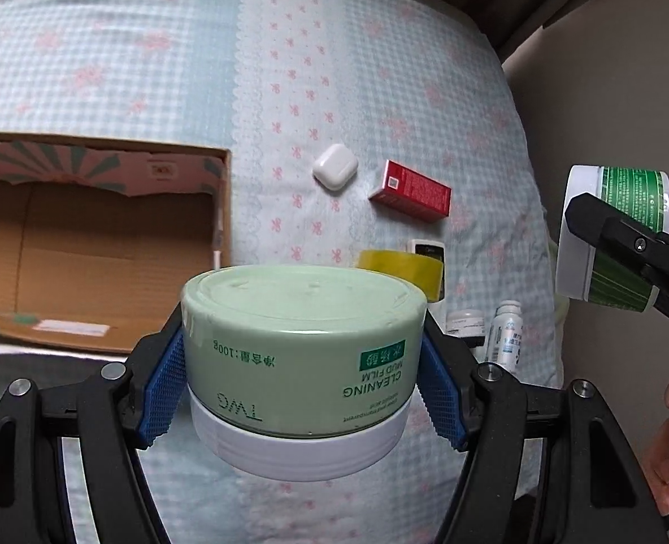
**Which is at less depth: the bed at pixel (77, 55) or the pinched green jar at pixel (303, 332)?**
the pinched green jar

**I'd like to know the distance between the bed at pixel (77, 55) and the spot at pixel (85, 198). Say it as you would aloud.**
nine inches

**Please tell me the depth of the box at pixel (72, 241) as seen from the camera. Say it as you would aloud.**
twelve inches

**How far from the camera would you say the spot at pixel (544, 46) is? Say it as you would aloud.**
twenty-eight inches

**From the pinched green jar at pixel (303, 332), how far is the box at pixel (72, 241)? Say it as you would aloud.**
fourteen inches

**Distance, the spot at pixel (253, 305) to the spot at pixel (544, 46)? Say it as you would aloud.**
forty-three inches

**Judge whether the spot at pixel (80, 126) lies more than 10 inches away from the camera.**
yes

